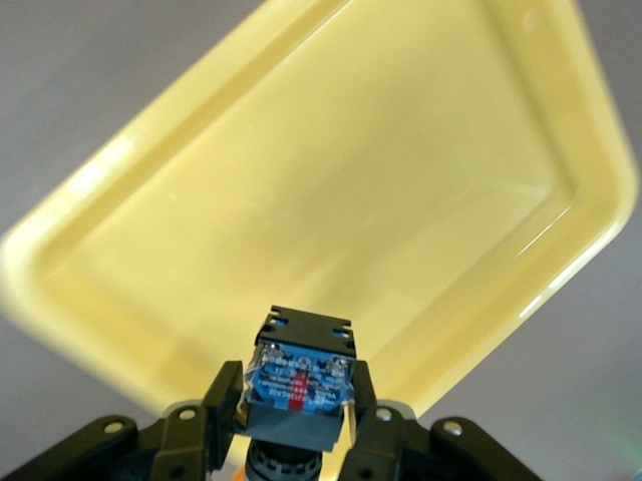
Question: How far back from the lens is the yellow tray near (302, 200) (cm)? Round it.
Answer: It's 24 cm away.

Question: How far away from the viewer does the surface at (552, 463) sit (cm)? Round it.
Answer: The depth is 39 cm.

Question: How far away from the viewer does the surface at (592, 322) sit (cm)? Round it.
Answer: Estimated at 34 cm.

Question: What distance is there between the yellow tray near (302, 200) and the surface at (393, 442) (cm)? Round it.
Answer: approx 16 cm

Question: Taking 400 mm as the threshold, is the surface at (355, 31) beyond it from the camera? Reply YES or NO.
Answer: NO

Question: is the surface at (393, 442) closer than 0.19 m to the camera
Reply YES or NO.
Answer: YES

